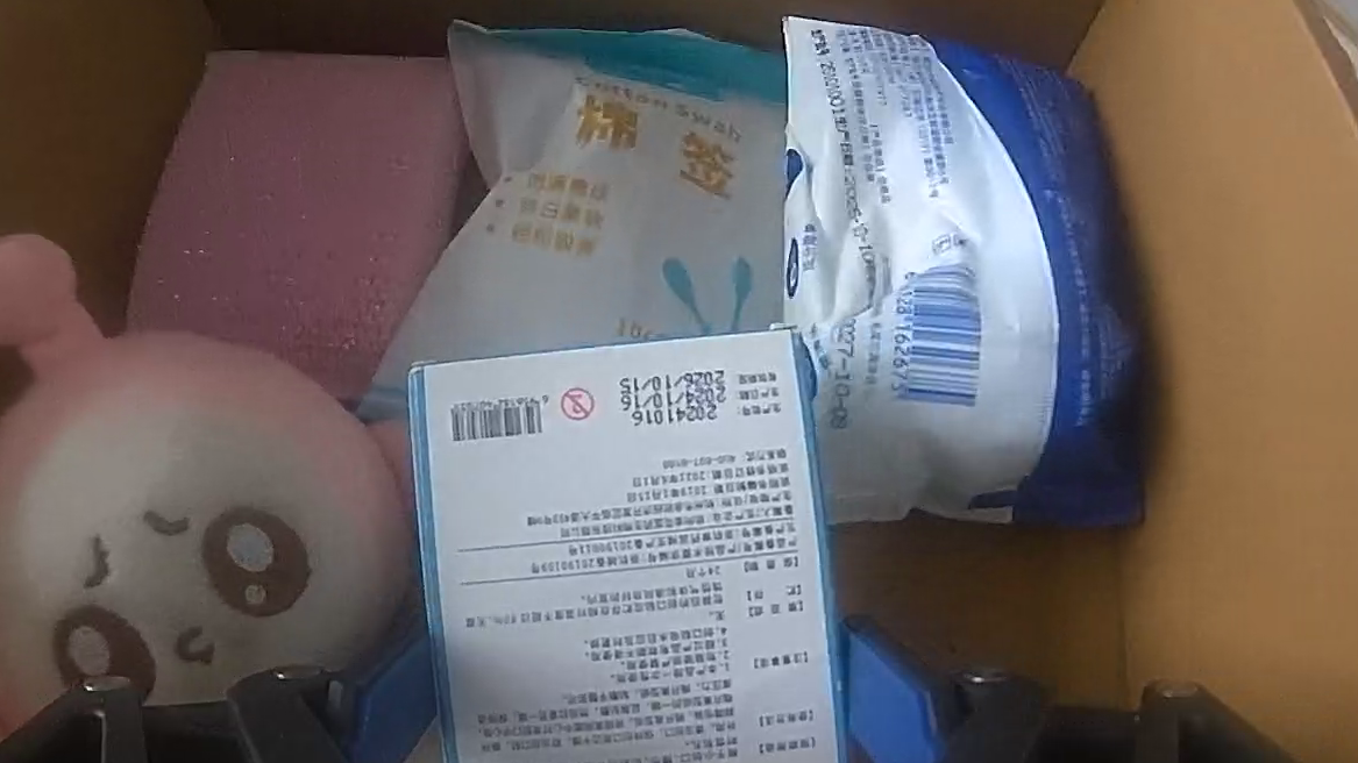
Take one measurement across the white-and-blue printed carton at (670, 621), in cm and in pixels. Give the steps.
Actual size ≈ 6.1 cm
Edge pixels: (432, 647), (834, 604)
Size in pixels = √((834 - 432)² + (647 - 604)²) = 404 px
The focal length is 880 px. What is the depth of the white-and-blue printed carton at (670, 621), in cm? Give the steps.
Depth = focal length × actual size / size in pixels = 880 × 6.1 / 404 = 13.3 cm
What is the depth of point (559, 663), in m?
0.13
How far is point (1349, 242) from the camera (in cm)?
11.5
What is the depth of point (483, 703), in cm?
12.4
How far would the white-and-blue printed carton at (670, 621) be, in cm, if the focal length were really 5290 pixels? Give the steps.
Depth = focal length × actual size / size in pixels = 5290 × 6.1 / 404 = 79.9 cm
